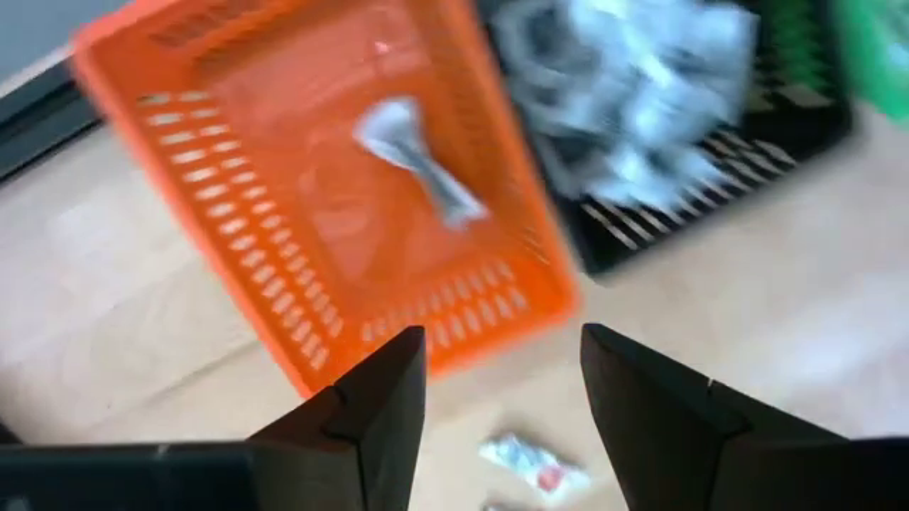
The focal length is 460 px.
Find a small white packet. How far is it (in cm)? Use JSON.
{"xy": [557, 477], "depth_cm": 27.1}
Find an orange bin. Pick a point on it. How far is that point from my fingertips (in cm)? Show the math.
Where the fingertips would meet: at (500, 340), depth ~ 11.0 cm
Orange bin: at (235, 84), depth ~ 18.5 cm
Forward = object depth - fingertip depth = 18.5 - 11.0 = 7.5 cm
Right of the fingertips ~ -10.1 cm
Down from the fingertips ~ -9.0 cm
Distance = sqrt(forward**2 + right**2 + down**2) = sqrt(7.5**2 + (-10.1)**2 + (-9.0)**2) = 15.5 cm
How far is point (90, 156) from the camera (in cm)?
19.2
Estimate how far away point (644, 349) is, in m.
0.09
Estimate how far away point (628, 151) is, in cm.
15.1
